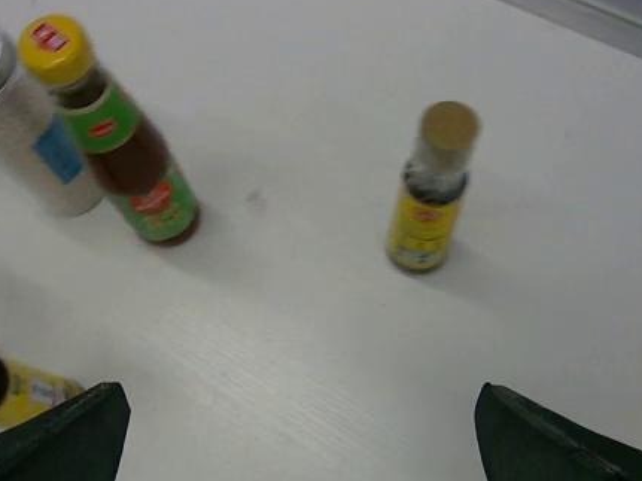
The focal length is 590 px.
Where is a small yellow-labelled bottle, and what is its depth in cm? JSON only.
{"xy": [437, 167], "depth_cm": 29.5}
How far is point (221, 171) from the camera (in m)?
0.454
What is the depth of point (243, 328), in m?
0.416
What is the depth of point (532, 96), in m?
0.453
